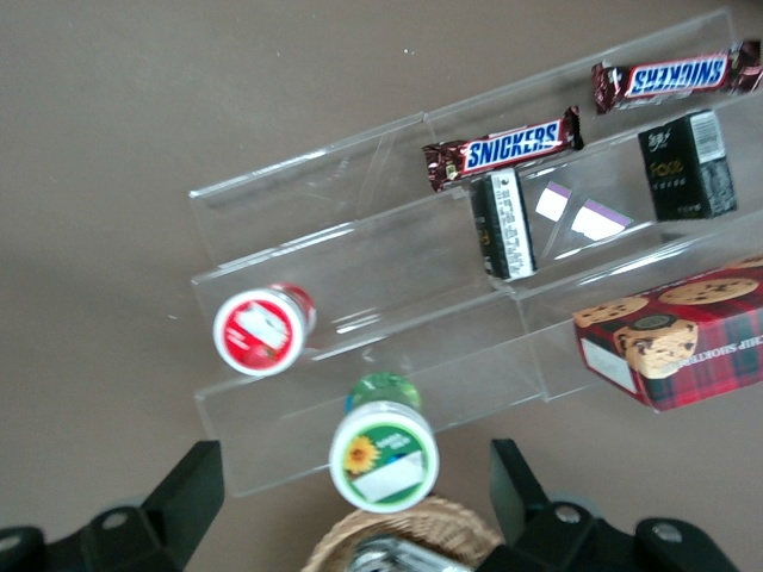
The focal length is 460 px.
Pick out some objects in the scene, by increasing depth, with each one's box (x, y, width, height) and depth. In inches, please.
1. red cookie box: [573, 254, 190, 157], 9.0 in
2. green white round container: [329, 392, 110, 122], 9.1 in
3. red white round container: [213, 284, 103, 93], 11.3 in
4. small black box: [639, 111, 98, 109], 12.4 in
5. snickers candy bar: [593, 41, 169, 73], 15.7 in
6. snickers candy bar: [422, 106, 162, 86], 16.1 in
7. woven wicker basket: [302, 496, 200, 76], 17.6 in

